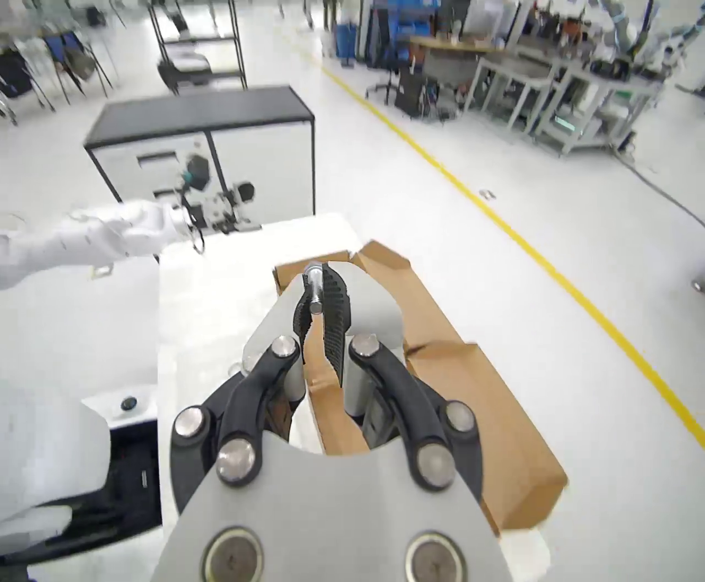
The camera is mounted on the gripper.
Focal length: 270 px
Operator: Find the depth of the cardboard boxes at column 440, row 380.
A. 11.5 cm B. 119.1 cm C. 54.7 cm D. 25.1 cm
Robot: C. 54.7 cm
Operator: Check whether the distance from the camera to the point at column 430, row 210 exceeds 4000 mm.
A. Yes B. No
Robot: B. No
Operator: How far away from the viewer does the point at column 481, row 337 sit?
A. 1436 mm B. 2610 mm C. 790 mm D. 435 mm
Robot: A. 1436 mm
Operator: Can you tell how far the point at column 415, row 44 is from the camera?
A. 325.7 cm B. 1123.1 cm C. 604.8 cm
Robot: A. 325.7 cm
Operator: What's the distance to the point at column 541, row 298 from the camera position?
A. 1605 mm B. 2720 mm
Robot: A. 1605 mm
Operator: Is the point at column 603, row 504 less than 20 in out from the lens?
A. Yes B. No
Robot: B. No
